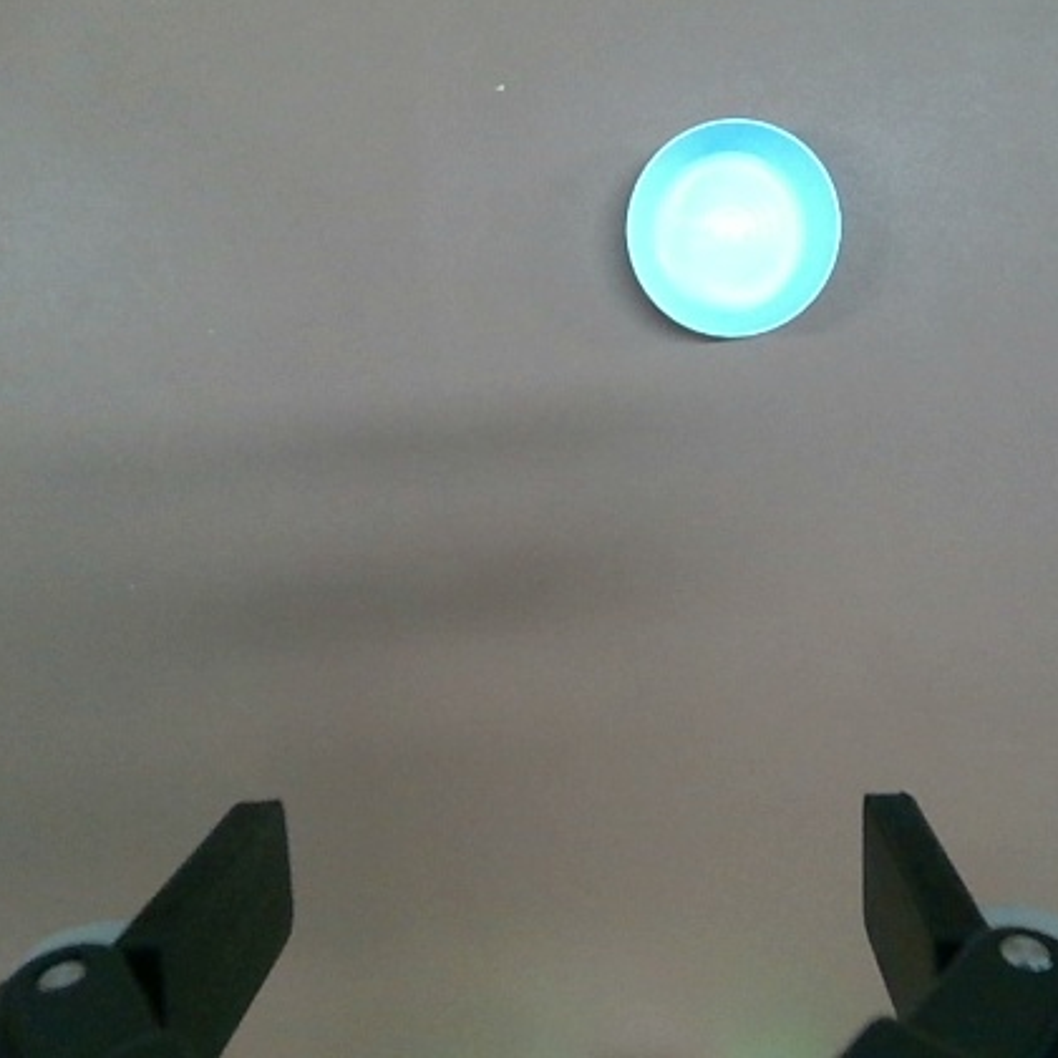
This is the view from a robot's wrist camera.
the blue bowl at (739, 227) width across (inches): 5.0
distance from camera to the blue bowl at (739, 227) (inches): 23.0
